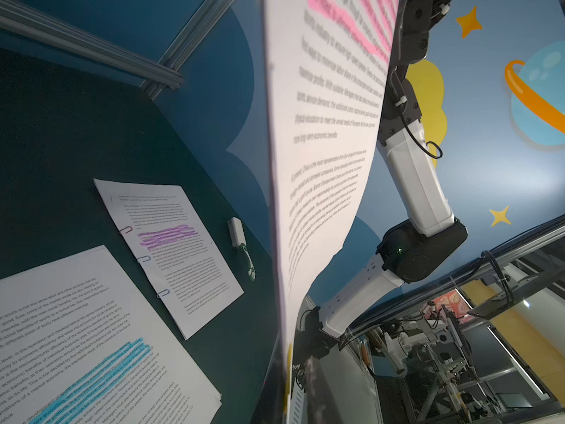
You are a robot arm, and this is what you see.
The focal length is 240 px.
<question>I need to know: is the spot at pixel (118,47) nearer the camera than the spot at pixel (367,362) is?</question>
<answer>Yes</answer>
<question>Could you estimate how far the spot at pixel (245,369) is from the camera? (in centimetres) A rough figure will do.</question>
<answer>45 centimeters</answer>
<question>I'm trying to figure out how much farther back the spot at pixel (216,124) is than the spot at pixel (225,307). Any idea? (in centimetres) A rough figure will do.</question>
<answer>26 centimeters</answer>
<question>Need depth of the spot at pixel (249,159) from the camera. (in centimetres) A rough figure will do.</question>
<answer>77 centimeters</answer>
